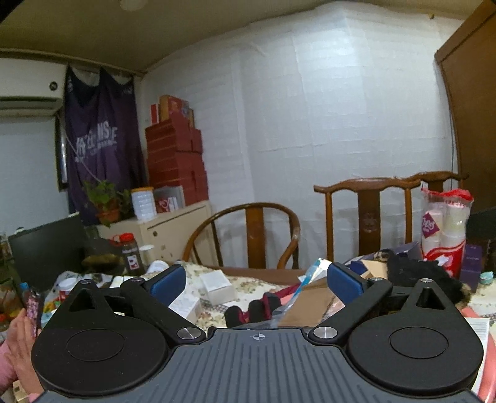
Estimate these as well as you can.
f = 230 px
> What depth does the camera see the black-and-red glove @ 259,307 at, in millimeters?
304
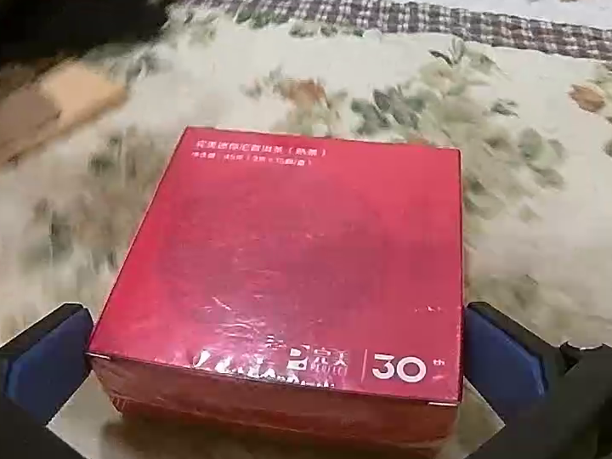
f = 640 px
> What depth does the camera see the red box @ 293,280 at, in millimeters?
129
